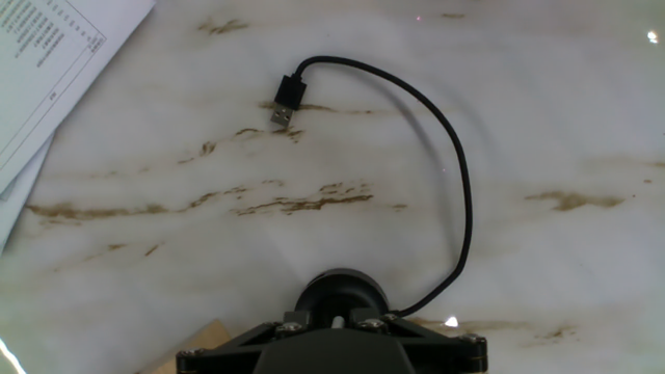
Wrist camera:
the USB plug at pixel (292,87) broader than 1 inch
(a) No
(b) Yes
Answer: a
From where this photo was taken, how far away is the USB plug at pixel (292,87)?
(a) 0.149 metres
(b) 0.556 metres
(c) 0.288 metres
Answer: c
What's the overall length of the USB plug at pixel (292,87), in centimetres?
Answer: 3.1 centimetres
